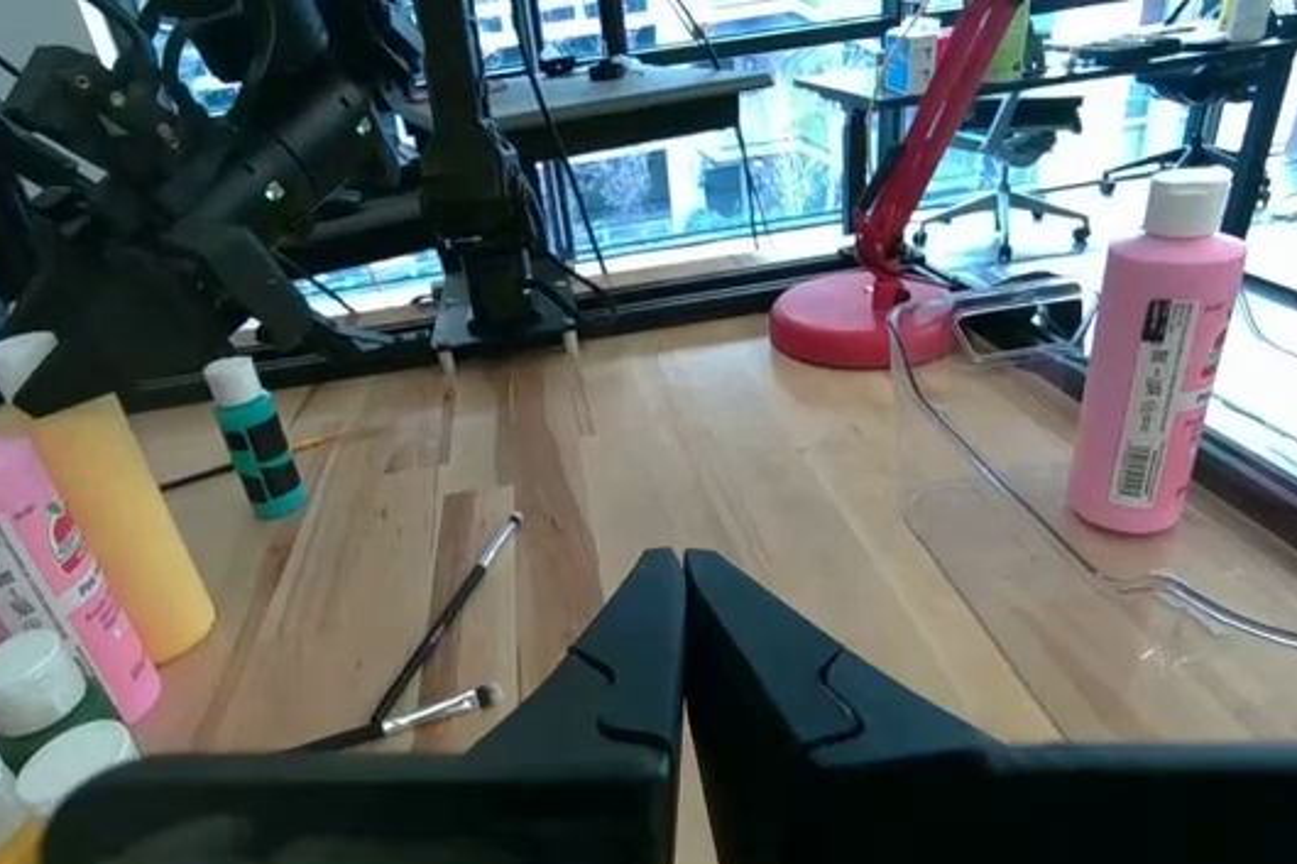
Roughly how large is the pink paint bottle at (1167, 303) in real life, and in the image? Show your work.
Physical size ~ 16.7 cm
Endpoints: (1122, 532), (1194, 170)
Size in the image = sqrt((1194 - 1122)**2 + (532 - 170)**2) = 369 px
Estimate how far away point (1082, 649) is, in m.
0.325
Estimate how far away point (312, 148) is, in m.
0.376
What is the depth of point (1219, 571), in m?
0.355
